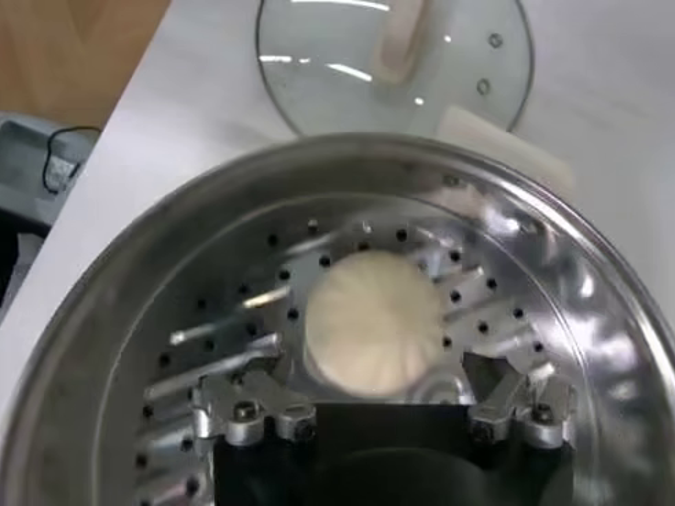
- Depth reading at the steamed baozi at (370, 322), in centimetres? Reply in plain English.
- Somewhere near 22.6 centimeters.
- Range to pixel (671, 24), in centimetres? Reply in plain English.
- Its depth is about 48.3 centimeters.
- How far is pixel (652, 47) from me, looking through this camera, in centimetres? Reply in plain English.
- Looks like 47.7 centimeters.
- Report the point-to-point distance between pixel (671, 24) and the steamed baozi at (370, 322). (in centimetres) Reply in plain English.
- Roughly 52.7 centimeters.
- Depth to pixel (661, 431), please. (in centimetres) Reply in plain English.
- Maybe 19.9 centimeters.
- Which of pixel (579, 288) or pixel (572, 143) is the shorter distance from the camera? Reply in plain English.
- It looks like pixel (579, 288) is nearer.
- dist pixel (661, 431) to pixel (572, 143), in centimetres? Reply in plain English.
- Estimated: 33.3 centimeters.
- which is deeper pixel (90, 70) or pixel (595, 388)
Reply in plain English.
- Pixel (90, 70), by depth.
